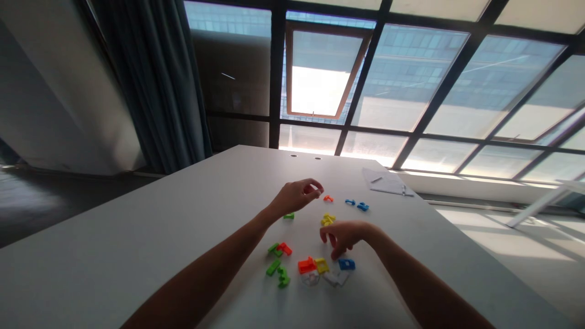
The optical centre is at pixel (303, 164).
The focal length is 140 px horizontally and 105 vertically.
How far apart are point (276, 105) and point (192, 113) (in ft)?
2.825

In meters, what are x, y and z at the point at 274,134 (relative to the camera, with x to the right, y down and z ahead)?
(-0.349, -0.474, 1.696)

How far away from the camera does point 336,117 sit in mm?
2000

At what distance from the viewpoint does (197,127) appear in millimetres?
1569

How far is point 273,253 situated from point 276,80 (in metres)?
1.708

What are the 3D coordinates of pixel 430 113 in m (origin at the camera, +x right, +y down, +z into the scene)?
(1.344, -0.726, 1.523)

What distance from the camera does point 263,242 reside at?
0.392 meters

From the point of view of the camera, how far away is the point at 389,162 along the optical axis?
1.943 metres

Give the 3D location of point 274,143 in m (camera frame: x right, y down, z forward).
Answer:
(-0.364, -0.337, 1.755)

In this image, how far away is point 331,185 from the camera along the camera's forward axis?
0.767 metres

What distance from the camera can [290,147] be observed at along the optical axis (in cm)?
182.6

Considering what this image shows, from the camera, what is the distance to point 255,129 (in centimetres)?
171.2

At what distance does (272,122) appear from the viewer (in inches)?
64.61

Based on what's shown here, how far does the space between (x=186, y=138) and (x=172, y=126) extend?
17.5 centimetres

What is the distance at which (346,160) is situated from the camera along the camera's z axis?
1.091 meters

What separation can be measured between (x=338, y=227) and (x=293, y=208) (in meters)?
0.154
